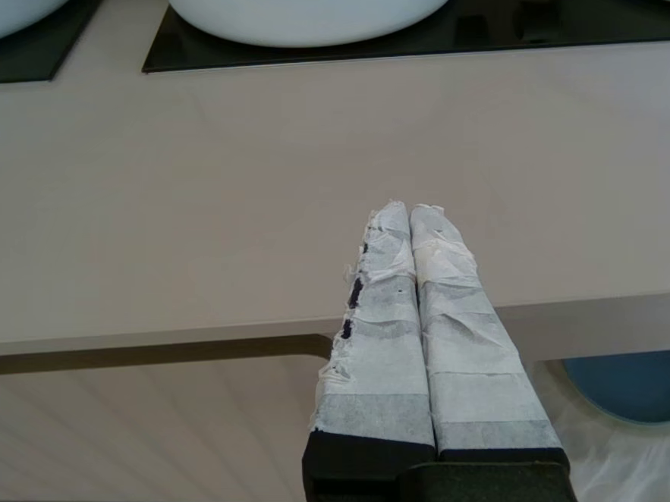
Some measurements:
[request] Could you estimate how far the blue plate at (636, 381) is from the camera in centimetres?
[reply] Roughly 63.6 cm
[request] Give me the depth of the surface at (178, 217). Give it in centimetres.
[reply] Roughly 33.0 cm
[request] In terms of distance to the camera, which is greater: the surface at (147, 50) or the surface at (42, 375)?
[reply] The surface at (147, 50)
[request] distance from camera to the surface at (658, 208) in centimetres?
[reply] Roughly 30.5 cm
[request] How far is the surface at (465, 205) from me, looking through this camera in centimetres?
[reply] Roughly 31.8 cm
